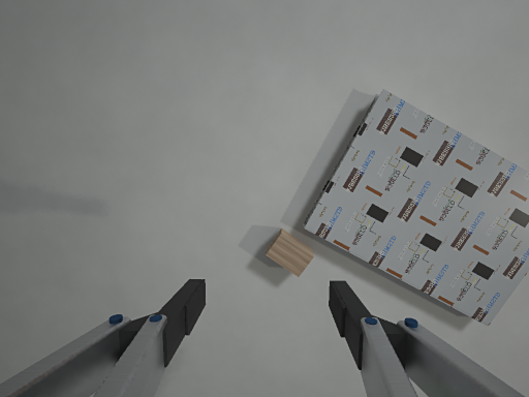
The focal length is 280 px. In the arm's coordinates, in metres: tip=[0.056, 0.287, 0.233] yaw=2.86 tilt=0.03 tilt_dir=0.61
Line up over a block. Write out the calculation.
Block: pixel (289, 252)
Spot straight below the gripper: (274, 229)
Error right in the picture ≈ 0.016 m
Error up in the picture ≈ -0.018 m
Picture right, in the arm's axes = (cos(yaw), sin(yaw)) = (cos(2.86), sin(2.86)) = (-0.961, 0.278)
Picture up, in the arm's axes = (-sin(yaw), cos(yaw)) = (-0.278, -0.961)
Move = error right * picture right + error up * picture up = 0.016 * (-0.961, 0.278) + (-0.018) * (-0.278, -0.961) = (-0.010, 0.022) m
Target = tip + move = (0.056, 0.287) + (-0.010, 0.022) = (0.046, 0.309) m
Length of the move = sqrt((-0.010)^2 + 0.022^2) = 0.024 m
Lined up before moving (within 0.02 m)? 0.024 >= 0.02, so no
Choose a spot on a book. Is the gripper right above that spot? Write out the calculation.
Book: pixel (437, 209)
Spot straight below the gripper: (274, 229)
Error right in the picture ≈ 0.160 m
Error up in the picture ≈ 0.027 m
Picture right, in the arm's axes = (cos(yaw), sin(yaw)) = (cos(2.86), sin(2.86)) = (-0.961, 0.278)
Picture up, in the arm's axes = (-sin(yaw), cos(yaw)) = (-0.278, -0.961)
Move = error right * picture right + error up * picture up = 0.160 * (-0.961, 0.278) + 0.027 * (-0.278, -0.961) = (-0.161, 0.019) m
Target = tip + move = (0.056, 0.287) + (-0.161, 0.019) = (-0.105, 0.306) m
Length of the move = sqrt((-0.161)^2 + 0.019^2) = 0.162 m
Lined up (within 0.02 m)? 0.162 >= 0.02, so no
